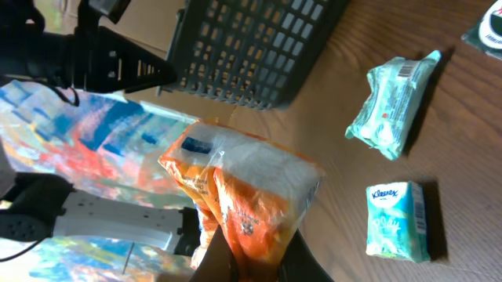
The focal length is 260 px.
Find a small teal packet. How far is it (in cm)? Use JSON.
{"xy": [396, 208], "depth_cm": 24.6}
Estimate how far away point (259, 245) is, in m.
0.062
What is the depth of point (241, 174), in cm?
6.9
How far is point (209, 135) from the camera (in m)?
0.084
